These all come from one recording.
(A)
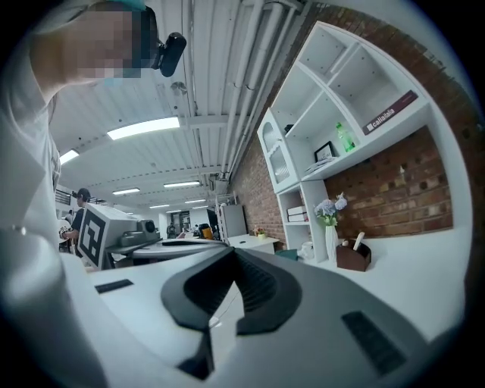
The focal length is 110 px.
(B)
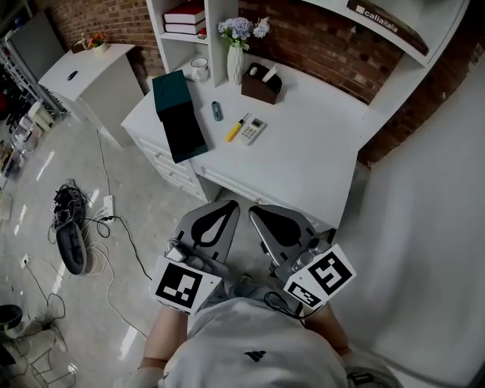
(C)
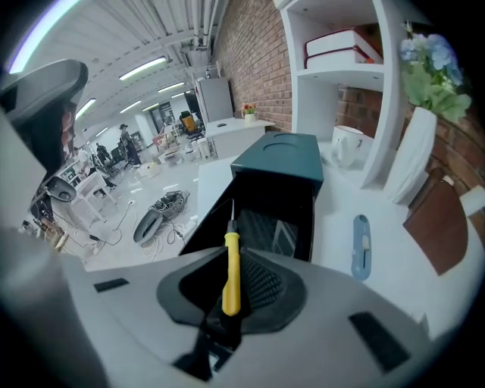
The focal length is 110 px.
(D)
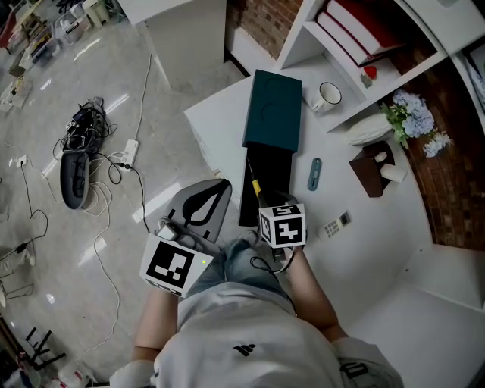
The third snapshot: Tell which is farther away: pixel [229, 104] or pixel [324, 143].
Pixel [229, 104]
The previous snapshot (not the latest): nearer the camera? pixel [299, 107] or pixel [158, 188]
Pixel [299, 107]
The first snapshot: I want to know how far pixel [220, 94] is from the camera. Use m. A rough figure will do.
Around 1.4 m
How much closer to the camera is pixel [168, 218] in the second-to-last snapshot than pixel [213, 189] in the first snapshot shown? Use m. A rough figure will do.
2.9 m
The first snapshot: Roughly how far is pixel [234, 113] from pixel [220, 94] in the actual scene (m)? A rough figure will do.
Around 0.4 m
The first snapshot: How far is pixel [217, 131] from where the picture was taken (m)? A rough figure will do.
Around 2.2 m
